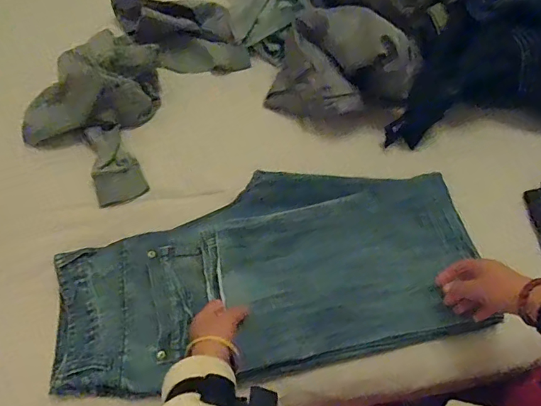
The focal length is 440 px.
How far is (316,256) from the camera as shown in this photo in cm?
64.7

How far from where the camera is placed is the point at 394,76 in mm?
693

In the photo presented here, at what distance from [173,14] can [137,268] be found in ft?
1.556

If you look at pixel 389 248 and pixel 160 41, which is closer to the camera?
pixel 389 248

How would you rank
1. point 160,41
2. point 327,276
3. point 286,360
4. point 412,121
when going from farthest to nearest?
point 160,41 → point 412,121 → point 327,276 → point 286,360

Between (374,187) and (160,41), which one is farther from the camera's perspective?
(160,41)

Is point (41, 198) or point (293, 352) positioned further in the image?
point (41, 198)

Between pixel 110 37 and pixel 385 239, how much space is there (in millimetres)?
544

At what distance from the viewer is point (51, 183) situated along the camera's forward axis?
937mm

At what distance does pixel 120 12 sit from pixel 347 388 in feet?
2.487

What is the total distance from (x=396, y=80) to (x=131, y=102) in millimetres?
436

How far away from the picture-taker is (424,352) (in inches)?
23.99

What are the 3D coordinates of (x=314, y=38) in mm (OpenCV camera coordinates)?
(71, -264, 708)

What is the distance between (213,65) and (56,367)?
1.808ft

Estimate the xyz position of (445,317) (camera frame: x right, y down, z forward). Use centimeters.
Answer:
(24.1, 15.7, 61.2)

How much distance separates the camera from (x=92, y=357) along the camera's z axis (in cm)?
56.8

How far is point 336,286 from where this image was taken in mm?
635

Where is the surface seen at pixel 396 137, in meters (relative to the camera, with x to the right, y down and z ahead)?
(0.210, -0.109, 0.740)

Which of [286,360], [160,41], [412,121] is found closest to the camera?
[286,360]

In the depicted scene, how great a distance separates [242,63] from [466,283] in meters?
0.549

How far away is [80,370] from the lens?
0.556 metres

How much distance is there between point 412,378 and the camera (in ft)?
1.994

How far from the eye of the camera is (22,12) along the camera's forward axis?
37.28 inches
